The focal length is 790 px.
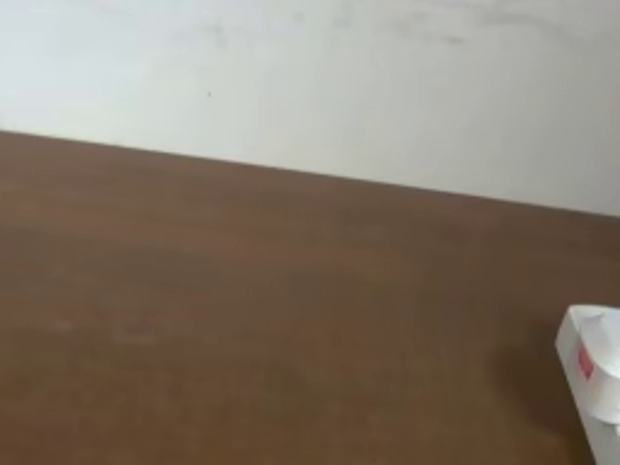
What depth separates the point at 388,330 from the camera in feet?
1.456

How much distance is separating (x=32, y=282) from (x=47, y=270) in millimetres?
15

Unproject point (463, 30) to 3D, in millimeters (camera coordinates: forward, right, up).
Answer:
(580, 105, 140)

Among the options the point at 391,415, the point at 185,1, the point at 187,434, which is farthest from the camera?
the point at 185,1

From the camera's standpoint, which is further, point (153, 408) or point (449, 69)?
point (449, 69)

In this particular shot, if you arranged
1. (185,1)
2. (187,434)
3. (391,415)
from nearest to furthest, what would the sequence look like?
(187,434), (391,415), (185,1)

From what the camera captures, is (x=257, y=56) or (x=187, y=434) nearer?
(x=187, y=434)

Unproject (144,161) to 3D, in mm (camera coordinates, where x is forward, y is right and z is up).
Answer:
(604, -129, 55)

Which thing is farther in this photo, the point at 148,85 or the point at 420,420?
the point at 148,85

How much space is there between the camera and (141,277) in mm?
453

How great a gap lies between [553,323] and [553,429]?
10.3 centimetres

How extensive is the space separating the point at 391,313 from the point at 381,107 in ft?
0.654

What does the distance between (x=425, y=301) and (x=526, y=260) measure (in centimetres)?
10.4

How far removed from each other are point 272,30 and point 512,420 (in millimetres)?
328

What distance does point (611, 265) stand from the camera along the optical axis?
1.849ft

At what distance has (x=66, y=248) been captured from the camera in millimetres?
471

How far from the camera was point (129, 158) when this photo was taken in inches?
23.65

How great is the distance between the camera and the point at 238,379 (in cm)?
38.3

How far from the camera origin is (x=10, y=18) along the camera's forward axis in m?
0.576

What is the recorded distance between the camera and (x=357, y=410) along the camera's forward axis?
0.377 meters

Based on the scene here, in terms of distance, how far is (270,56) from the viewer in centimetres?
58.8

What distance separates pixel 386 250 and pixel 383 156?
11.4 cm

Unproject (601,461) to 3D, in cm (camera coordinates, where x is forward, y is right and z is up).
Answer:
(36.1, 12.8, -10.2)
